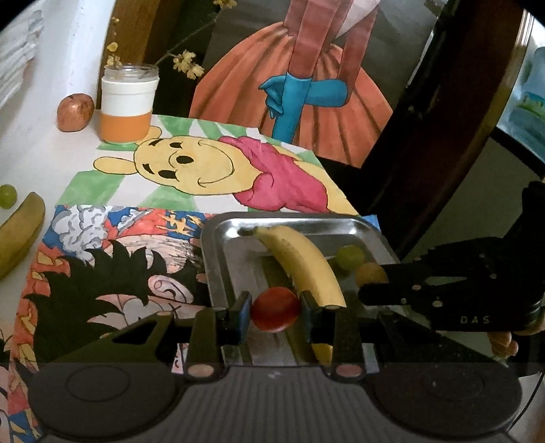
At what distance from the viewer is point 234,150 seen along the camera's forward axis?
0.37 metres

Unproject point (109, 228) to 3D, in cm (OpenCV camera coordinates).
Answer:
(-14.6, -0.7, 18.9)

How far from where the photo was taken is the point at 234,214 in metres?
0.24

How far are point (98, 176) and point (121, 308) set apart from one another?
17.4cm

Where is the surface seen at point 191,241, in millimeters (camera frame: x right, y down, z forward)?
(-73, 4, 216)

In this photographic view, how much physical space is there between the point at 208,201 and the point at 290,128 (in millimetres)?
507

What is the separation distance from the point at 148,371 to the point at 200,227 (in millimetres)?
186

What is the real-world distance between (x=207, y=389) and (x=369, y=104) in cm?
81.9

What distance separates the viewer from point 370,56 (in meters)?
0.55

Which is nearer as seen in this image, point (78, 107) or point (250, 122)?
point (78, 107)

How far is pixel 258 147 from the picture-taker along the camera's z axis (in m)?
0.40

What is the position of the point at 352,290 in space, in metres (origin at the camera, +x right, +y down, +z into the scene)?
(0.074, 0.051, 0.230)

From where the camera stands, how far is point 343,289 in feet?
0.75

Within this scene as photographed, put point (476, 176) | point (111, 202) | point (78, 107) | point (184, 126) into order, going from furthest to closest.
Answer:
point (476, 176) → point (184, 126) → point (78, 107) → point (111, 202)

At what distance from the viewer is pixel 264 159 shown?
14.97 inches

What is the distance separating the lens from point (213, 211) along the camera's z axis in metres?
0.26

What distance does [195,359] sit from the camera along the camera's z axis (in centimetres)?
6.6

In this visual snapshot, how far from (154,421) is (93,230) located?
19.9 cm

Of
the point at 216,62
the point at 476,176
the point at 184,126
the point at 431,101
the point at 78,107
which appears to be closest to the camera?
the point at 78,107

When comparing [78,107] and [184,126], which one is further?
[184,126]

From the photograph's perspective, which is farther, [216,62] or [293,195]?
[216,62]

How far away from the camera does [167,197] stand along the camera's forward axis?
24.8cm

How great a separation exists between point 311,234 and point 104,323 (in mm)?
212
